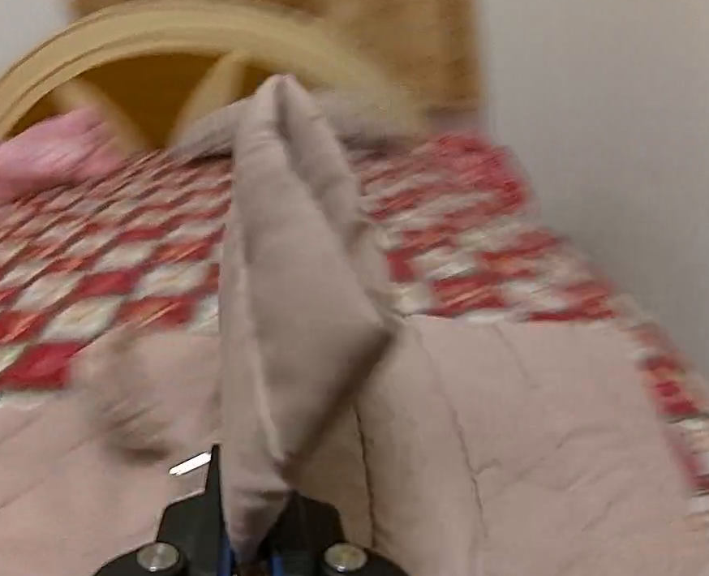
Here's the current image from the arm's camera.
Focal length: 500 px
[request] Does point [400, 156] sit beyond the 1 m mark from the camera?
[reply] yes
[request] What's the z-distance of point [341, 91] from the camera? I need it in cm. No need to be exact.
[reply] Looks like 151 cm.
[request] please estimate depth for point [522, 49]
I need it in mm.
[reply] Close to 1600 mm.
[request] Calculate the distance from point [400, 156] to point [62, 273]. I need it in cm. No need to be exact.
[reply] Best guess: 92 cm.
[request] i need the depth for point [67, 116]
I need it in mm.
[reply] Depth: 1337 mm.
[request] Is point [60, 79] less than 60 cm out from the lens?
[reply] no
